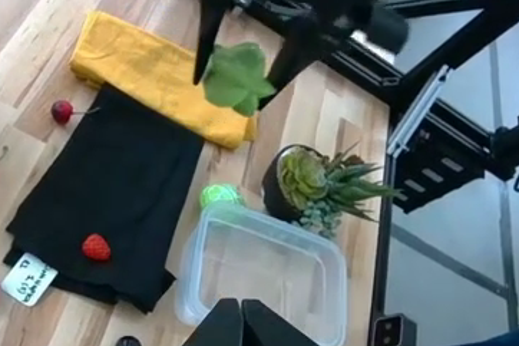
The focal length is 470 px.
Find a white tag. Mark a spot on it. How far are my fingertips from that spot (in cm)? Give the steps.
Where the fingertips would meet: at (248, 323), depth: about 11.0 cm
White tag: at (25, 283), depth: about 43.4 cm
Forward = object depth - fingertip depth = 43.4 - 11.0 = 32.4 cm
Right of the fingertips: about -17.9 cm
Down from the fingertips: about 1.9 cm
Straight-line distance = sqrt(forward^2 + right^2 + down^2) = sqrt(32.4^2 + (-17.9)^2 + 1.9^2) = 37.1 cm
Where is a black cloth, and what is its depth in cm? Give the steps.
Pixel: (111, 190)
Opposite edges: (48, 169), (171, 238)
Apparent size = sqrt((171 - 48)^2 + (238 - 169)^2) = 141 px
Real size: about 14.7 cm
Distance from the camera = focal length * real size / apparent size = 470 * 14.7 / 141 = 49.0 cm
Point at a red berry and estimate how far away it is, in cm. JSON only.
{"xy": [95, 247], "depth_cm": 45.8}
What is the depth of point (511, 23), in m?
0.64
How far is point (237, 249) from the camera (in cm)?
55.6
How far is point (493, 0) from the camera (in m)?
0.62
